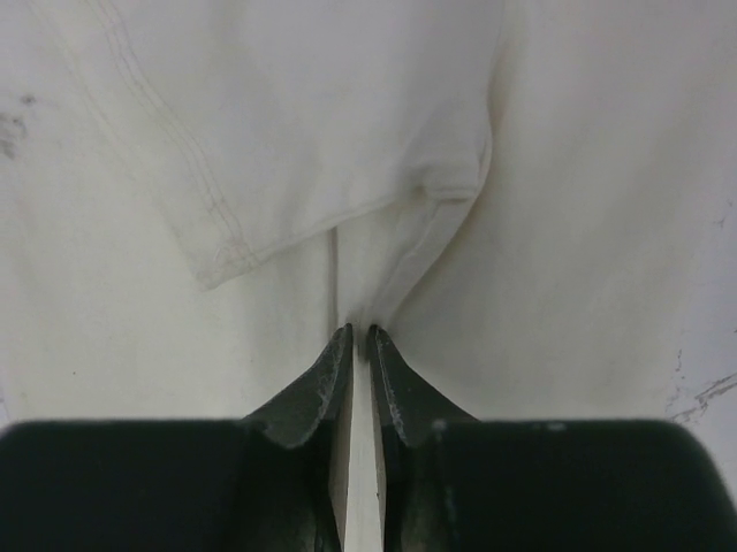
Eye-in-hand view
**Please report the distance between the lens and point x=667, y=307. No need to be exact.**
13 cm

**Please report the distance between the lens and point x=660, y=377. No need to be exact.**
14 cm

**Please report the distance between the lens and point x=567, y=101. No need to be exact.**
12 cm

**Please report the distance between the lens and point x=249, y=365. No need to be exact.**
17 cm

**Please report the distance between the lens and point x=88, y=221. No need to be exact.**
16 cm

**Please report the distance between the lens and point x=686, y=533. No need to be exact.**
3 cm

